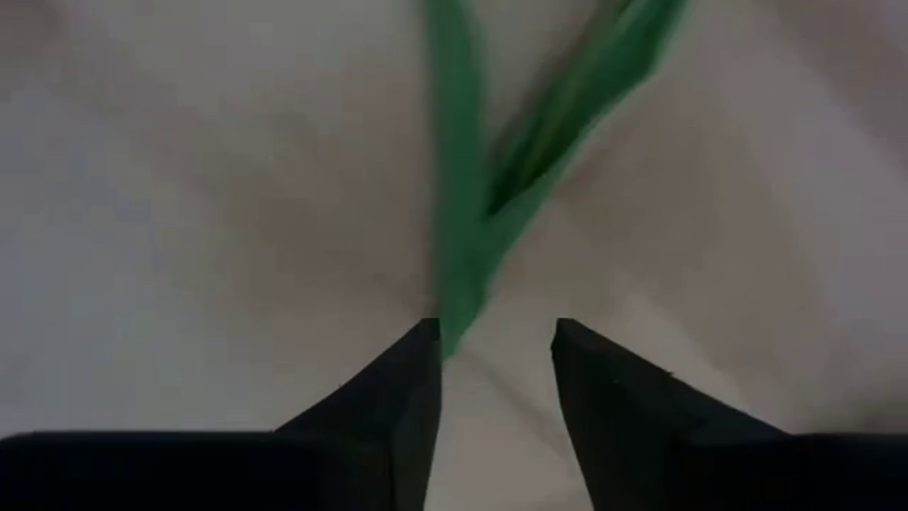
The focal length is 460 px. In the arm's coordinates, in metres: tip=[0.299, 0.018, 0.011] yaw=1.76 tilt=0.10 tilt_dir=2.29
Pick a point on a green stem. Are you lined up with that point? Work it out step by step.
Green stem: at (458, 213)
Where the gripper would land: (489, 300)
Gap right in the image ≈ -0.009 m
Gap up in the image ≈ 0.024 m
Image right, in the arm's axes = (cos(yaw), sin(yaw)) = (cos(1.76), sin(1.76)) = (-0.188, 0.982)
Image up, in the arm's axes = (-sin(yaw), cos(yaw)) = (-0.982, -0.188)
Move = gap right × image right + gap up × image up = -0.009 × (-0.188, 0.982) + 0.024 × (-0.982, -0.188) = (-0.022, -0.013) m
Goal = tip + move = (0.299, 0.018) + (-0.022, -0.013) = (0.277, 0.005) m
Length of the move = √((-0.022)² + (-0.013)²) = 0.026 m
Lined up (within 0.02 m)? 0.026 ≥ 0.02, so no
